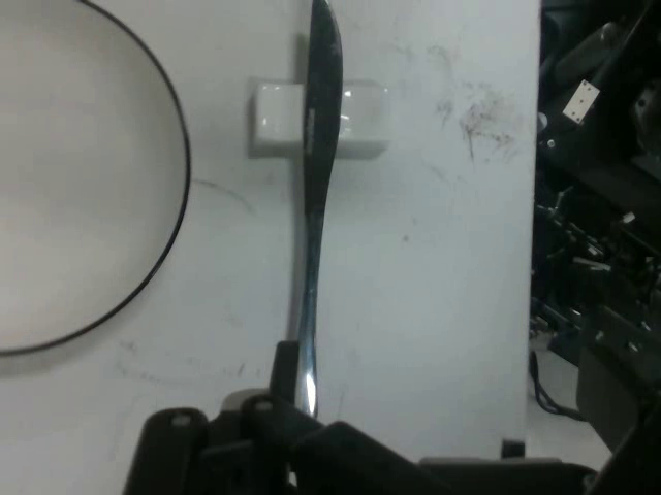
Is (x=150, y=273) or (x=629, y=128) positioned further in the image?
(x=629, y=128)

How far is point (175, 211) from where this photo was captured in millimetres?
322

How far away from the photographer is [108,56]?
1.065ft

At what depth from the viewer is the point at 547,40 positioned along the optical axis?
70.8 centimetres

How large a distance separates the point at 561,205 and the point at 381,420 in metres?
0.430

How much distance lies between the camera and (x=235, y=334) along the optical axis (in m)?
0.328

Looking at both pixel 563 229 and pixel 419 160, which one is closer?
pixel 419 160

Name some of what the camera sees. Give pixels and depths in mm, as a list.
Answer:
- knife (315, 206): 325 mm

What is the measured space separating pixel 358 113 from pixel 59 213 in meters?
0.161

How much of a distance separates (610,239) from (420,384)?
43.1 cm

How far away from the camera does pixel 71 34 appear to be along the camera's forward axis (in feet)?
1.057

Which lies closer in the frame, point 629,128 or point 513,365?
point 513,365

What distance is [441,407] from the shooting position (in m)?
0.337

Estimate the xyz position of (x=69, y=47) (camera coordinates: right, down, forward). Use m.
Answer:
(-0.134, -0.102, 0.323)

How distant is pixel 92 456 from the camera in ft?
1.047

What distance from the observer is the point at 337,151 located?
332mm

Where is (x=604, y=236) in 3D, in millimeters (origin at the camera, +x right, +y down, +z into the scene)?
(294, -11, 677)

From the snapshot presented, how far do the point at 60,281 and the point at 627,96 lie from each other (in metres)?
0.579
